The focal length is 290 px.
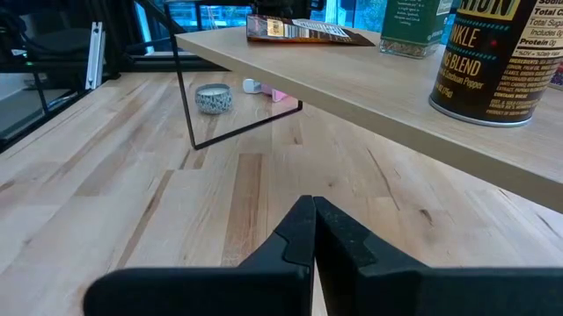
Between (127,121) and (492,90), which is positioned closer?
(492,90)

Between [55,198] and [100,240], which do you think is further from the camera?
[55,198]

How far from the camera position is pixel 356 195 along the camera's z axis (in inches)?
12.50

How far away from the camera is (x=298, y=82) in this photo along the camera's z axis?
0.194 metres

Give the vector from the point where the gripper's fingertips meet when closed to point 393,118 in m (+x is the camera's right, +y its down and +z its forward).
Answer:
(0.046, -0.041, 0.042)

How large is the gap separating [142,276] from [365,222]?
0.272 metres

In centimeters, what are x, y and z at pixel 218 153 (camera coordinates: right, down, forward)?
(-9.2, -0.9, 38.4)

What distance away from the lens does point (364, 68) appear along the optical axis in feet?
0.735

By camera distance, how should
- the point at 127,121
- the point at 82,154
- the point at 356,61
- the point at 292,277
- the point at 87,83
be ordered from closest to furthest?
the point at 292,277 < the point at 356,61 < the point at 82,154 < the point at 127,121 < the point at 87,83

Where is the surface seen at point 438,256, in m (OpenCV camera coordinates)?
(0.134, 0.087, 0.252)

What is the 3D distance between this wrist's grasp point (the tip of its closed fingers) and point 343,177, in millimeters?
242

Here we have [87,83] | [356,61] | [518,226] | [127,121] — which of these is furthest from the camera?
[87,83]

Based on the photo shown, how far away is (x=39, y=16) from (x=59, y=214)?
0.616m

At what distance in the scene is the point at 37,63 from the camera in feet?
2.126

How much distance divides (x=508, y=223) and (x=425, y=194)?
81mm

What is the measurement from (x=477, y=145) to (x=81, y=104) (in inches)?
23.71

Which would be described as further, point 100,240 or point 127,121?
point 127,121

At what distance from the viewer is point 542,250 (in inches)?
10.19

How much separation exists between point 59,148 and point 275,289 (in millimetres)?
471

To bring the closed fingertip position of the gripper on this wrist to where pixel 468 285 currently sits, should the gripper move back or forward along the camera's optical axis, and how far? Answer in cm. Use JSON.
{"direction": "back", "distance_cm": 7.4}

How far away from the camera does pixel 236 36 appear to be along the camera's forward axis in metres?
0.317

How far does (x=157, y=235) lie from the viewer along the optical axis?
0.267m

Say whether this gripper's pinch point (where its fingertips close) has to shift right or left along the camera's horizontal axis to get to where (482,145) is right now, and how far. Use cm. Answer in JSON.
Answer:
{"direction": "right", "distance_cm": 8.0}

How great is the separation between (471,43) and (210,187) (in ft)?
0.894

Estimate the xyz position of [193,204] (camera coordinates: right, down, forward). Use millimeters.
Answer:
(-100, 48, 302)

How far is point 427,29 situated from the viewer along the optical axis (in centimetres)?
22.9

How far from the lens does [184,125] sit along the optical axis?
17.73 inches
